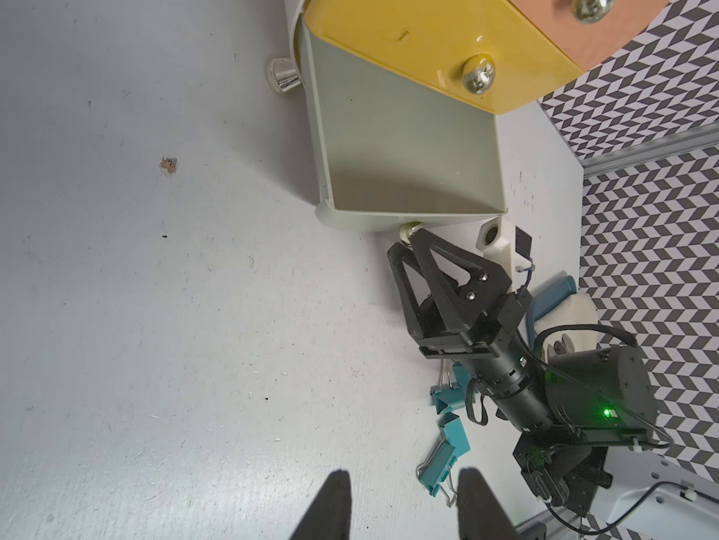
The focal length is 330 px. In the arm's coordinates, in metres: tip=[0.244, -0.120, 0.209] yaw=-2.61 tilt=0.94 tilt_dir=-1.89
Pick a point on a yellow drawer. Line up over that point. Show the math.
Yellow drawer: at (415, 18)
Going straight down, the gripper lands at: (187, 386)
Gap right in the picture ≈ 0.067 m
Gap up in the picture ≈ 0.203 m
Picture right, in the arm's axes = (cos(yaw), sin(yaw)) = (cos(-2.61), sin(-2.61)) = (-0.862, -0.507)
Picture up, in the arm's axes = (-sin(yaw), cos(yaw)) = (0.507, -0.862)
Move = gap right × picture right + gap up × picture up = 0.067 × (-0.862, -0.507) + 0.203 × (0.507, -0.862) = (0.045, -0.209) m
Goal = tip + move = (0.244, -0.120) + (0.045, -0.209) = (0.289, -0.329) m
Distance to move = √(0.045² + (-0.209)²) = 0.214 m
Lined up already (within 0.02 m)? 0.214 ≥ 0.02, so no
